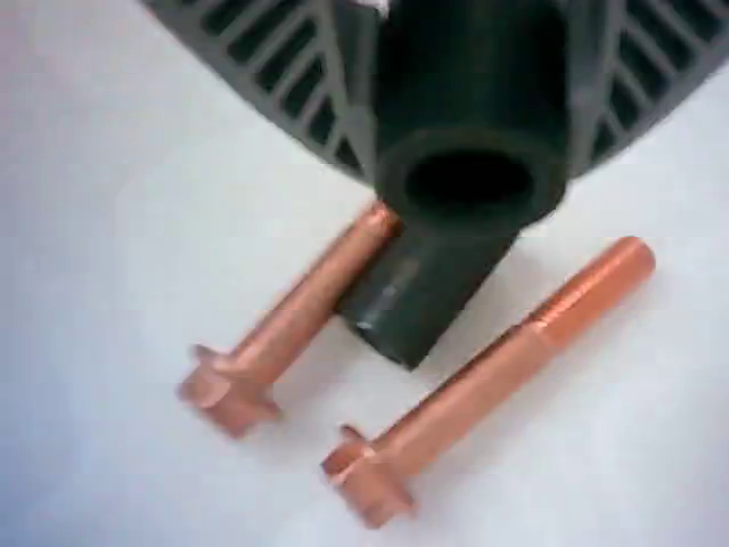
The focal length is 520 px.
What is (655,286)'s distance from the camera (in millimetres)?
212

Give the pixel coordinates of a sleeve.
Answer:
(431,291)
